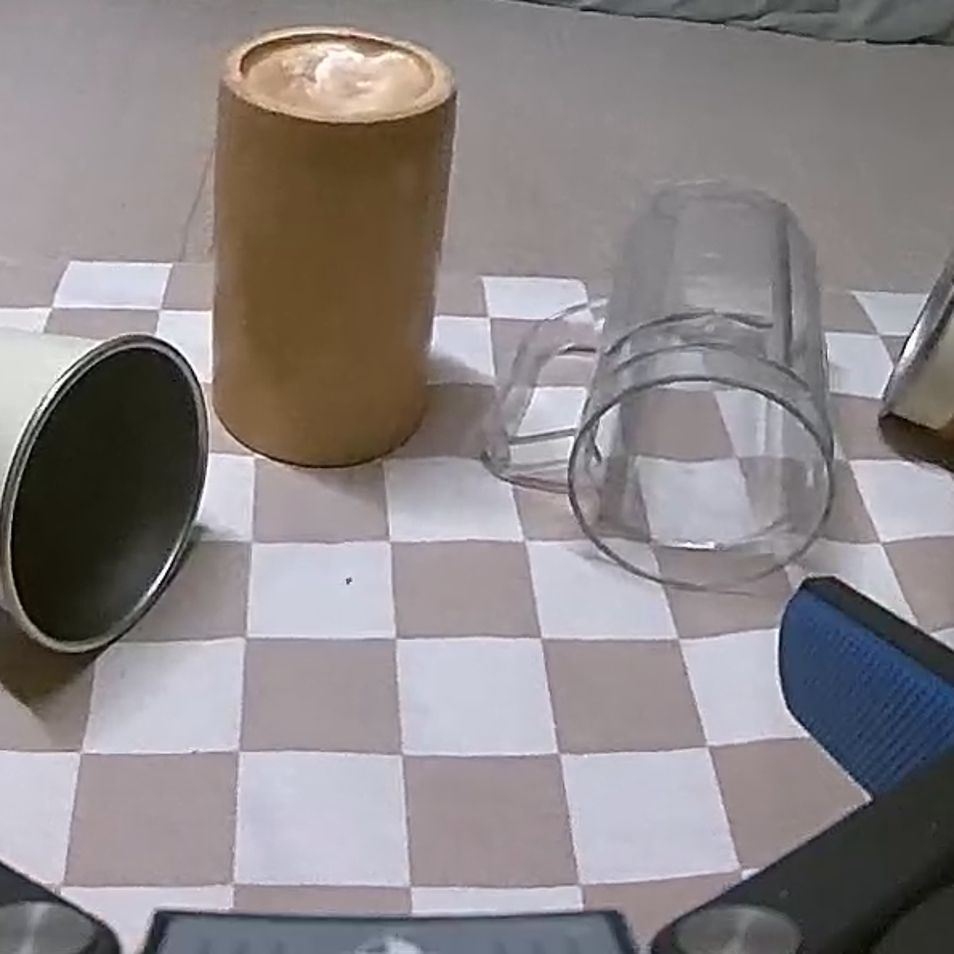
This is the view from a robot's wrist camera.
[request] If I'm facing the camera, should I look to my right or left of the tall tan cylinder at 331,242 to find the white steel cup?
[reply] right
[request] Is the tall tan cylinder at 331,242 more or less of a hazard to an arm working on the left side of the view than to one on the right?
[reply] more
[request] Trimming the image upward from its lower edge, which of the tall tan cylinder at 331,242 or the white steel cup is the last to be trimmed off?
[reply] the tall tan cylinder
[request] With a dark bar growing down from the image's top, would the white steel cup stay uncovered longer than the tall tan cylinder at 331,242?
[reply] yes
